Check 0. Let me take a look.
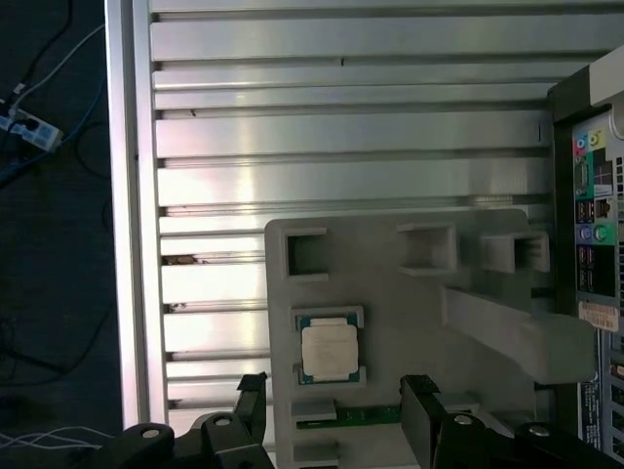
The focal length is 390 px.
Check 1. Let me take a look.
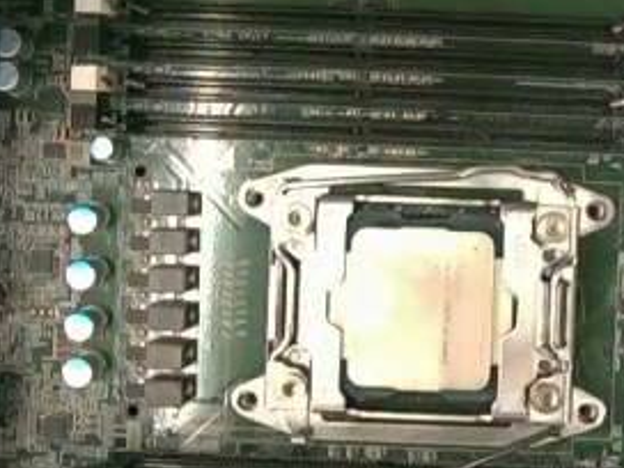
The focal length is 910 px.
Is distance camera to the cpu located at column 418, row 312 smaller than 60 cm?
Yes.
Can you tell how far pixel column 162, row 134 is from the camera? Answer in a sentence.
The distance between the lens and pixel column 162, row 134 is 26.2 cm.
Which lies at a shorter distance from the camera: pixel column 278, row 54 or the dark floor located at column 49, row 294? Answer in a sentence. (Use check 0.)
Comparing pixel column 278, row 54 with the dark floor located at column 49, row 294, the nearer to the camera is pixel column 278, row 54.
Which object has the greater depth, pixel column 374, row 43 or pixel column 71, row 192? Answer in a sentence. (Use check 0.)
Checking pixel column 374, row 43 against pixel column 71, row 192, the farther from the camera turns out to be pixel column 71, row 192.
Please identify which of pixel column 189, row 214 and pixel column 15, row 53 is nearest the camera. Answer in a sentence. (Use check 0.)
Pixel column 189, row 214 and pixel column 15, row 53 differ in depth, and the closer of them is pixel column 189, row 214.
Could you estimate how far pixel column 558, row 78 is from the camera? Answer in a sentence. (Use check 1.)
The camera is separated from pixel column 558, row 78 by 24.4 cm.
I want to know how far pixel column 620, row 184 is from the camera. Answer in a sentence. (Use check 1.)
The depth at pixel column 620, row 184 is 24.5 cm.
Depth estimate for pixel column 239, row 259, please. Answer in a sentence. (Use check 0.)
The distance from the camera to pixel column 239, row 259 is 31.7 cm.
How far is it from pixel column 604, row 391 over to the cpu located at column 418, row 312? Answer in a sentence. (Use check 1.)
From pixel column 604, row 391 to the cpu located at column 418, row 312 it is 5.8 cm.
